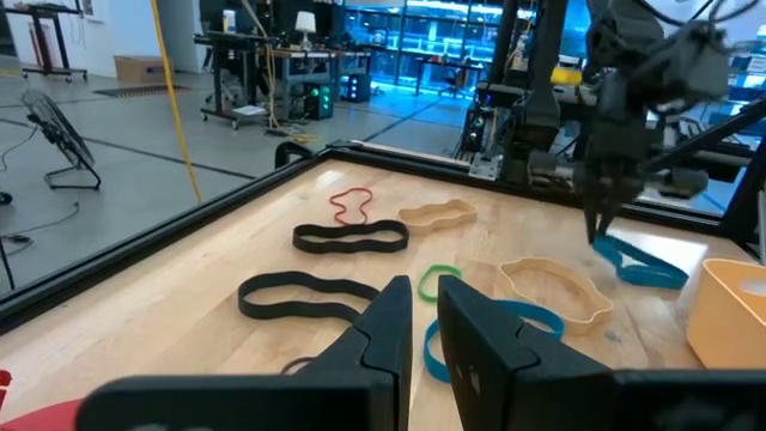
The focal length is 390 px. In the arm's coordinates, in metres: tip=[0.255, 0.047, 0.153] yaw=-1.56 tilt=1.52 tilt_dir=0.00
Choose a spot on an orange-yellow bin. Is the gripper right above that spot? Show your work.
Orange-yellow bin: pixel (727, 316)
Going straight down, the gripper lands: below the image
Error right in the image ≈ 0.286 m
Error up in the image ≈ 0.168 m
Image right, in the arm's axes = (cos(yaw), sin(yaw)) = (cos(-1.56), sin(-1.56)) = (0.011, -1.000)
Image up, in the arm's axes = (-sin(yaw), cos(yaw)) = (1.000, 0.011)
Move = error right * image right + error up * image up = 0.286 * (0.011, -1.000) + 0.168 * (1.000, 0.011) = (0.171, -0.284) m
Target = tip + move = (0.255, 0.047) + (0.171, -0.284) = (0.426, -0.237) m
Length of the move = sqrt(0.171^2 + (-0.284)^2) = 0.332 m
Lined up (within 0.02 m)? 0.332 >= 0.02, so no
